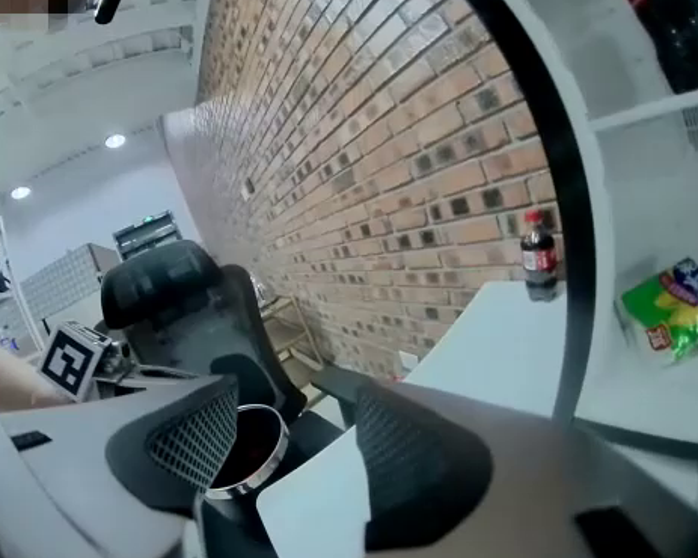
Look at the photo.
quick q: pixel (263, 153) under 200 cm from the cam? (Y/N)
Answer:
Y.
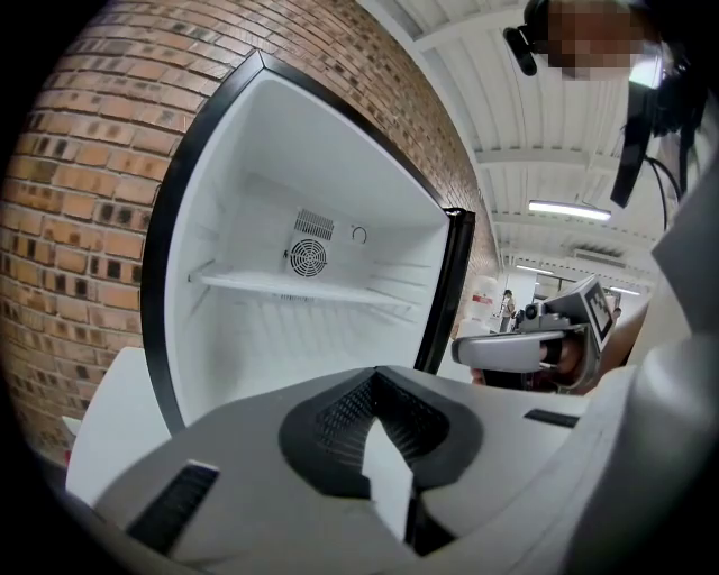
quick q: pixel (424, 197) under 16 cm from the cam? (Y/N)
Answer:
N.
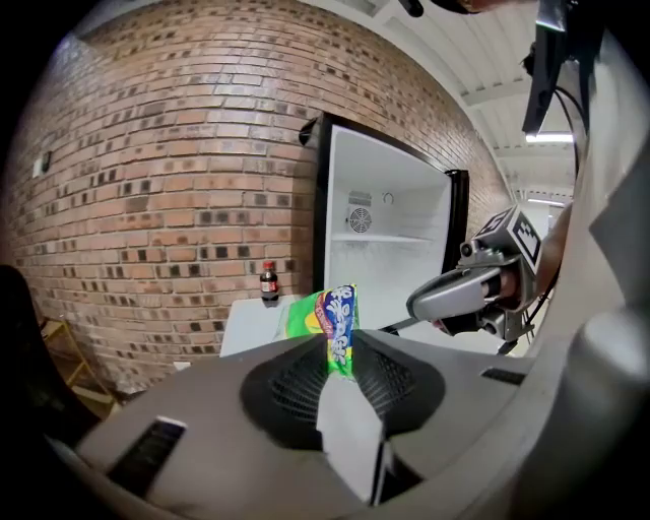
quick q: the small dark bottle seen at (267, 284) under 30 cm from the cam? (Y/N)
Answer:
N.
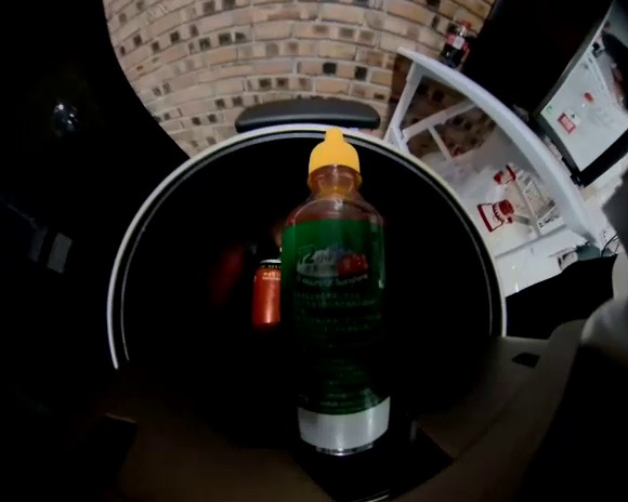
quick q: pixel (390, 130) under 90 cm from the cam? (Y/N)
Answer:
Y.
